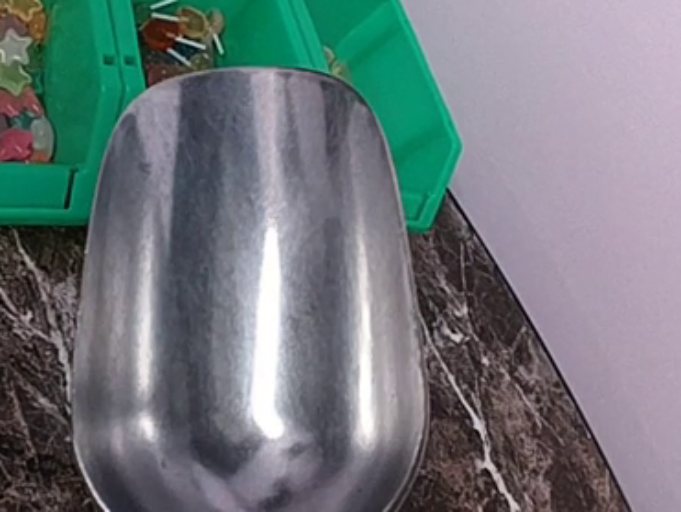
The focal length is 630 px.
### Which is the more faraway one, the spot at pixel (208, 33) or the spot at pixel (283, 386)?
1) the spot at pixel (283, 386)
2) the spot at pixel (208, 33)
2

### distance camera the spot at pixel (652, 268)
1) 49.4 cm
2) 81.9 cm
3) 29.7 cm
1

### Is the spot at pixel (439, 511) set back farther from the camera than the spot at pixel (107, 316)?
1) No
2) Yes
2

